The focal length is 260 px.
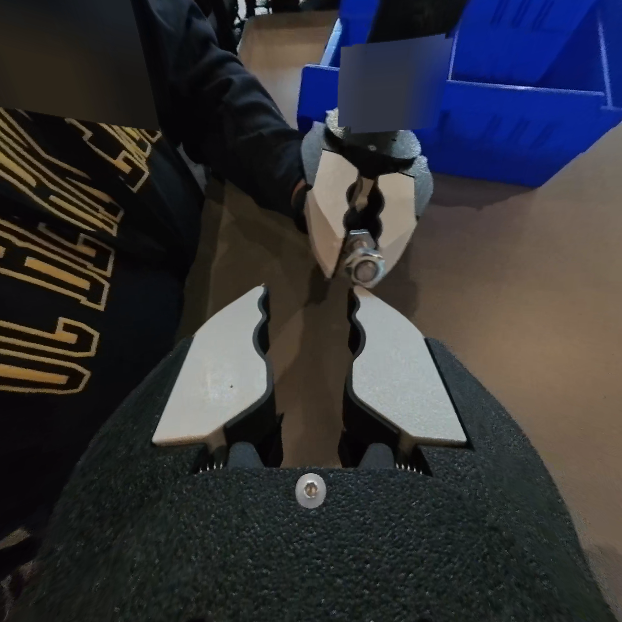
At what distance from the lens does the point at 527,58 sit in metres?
0.34

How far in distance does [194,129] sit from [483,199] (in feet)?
1.14

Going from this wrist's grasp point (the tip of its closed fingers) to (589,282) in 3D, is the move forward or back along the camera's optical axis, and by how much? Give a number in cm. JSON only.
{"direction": "forward", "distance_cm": 11.9}

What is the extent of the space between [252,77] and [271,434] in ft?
1.23

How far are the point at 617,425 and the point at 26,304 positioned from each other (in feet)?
1.43

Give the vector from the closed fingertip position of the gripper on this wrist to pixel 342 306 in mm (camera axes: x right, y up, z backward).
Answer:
(33, -6, -126)

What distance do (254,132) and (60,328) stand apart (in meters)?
0.24

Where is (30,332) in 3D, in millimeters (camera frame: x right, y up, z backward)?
(-158, -12, -147)

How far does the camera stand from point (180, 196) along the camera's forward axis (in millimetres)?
262

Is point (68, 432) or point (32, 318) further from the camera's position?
point (68, 432)

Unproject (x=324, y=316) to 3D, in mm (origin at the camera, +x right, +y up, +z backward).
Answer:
(14, -5, -266)

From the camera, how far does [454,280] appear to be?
271 mm

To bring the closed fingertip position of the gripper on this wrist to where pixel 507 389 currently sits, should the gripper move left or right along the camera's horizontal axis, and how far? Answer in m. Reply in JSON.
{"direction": "right", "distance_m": 0.176}

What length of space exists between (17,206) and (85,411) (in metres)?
0.13

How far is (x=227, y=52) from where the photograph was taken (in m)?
0.29

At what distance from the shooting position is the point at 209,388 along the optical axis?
73 millimetres

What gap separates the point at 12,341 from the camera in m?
0.14

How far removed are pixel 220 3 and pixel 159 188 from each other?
1.651 feet

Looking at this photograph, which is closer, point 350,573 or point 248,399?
point 350,573

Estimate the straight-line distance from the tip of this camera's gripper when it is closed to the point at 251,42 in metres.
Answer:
0.53

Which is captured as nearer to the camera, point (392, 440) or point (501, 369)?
point (392, 440)

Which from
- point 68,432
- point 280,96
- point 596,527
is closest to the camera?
point 68,432

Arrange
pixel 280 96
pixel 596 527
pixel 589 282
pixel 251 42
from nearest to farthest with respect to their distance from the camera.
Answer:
pixel 596 527, pixel 589 282, pixel 280 96, pixel 251 42

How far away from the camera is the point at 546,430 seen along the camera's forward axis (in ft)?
0.72

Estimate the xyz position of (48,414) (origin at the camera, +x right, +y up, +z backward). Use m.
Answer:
(-0.156, -0.062, -0.155)

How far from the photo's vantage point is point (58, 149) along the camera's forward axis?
17.7 centimetres

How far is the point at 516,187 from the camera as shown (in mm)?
306
